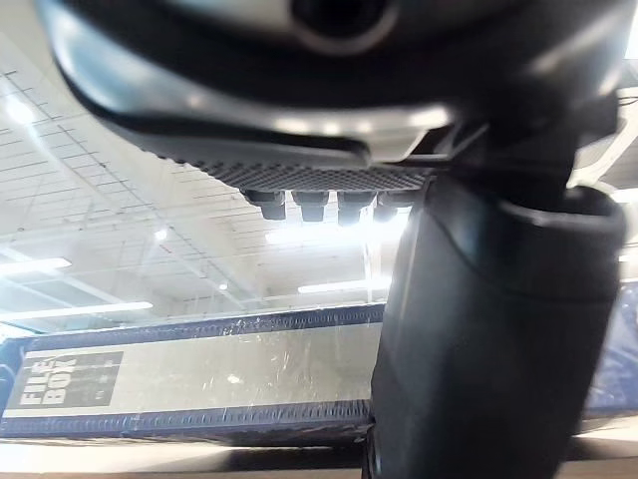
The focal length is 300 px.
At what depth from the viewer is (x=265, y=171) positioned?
0.067 m

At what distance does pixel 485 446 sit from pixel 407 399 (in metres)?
0.016

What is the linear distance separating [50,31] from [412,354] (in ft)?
0.249

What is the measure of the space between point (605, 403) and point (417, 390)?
0.122 m

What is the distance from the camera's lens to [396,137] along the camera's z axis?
52 mm

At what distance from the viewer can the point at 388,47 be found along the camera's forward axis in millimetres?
40

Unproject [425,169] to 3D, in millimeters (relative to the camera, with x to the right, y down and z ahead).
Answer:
(19, -18, 61)

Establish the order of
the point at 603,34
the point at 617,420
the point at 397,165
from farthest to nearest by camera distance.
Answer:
the point at 617,420
the point at 397,165
the point at 603,34

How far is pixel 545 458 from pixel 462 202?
1.88 inches

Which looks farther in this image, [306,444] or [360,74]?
[306,444]

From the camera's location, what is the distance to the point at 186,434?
0.121 m

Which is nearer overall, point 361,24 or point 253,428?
point 361,24

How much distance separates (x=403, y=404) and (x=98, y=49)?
0.270 ft

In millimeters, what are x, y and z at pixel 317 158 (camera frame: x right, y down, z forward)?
(-3, -19, 58)

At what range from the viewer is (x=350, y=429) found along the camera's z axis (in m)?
0.116

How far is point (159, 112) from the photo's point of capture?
0.046 meters

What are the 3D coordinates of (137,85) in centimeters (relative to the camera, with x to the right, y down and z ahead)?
(-2.9, -2.5, 4.4)

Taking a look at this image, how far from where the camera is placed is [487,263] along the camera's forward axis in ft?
0.156

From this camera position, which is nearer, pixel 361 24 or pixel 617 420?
pixel 361 24

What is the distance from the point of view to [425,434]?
0.204 ft

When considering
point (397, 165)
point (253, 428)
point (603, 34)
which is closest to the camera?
point (603, 34)

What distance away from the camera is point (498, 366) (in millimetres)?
50

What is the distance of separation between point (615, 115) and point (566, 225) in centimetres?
1.9
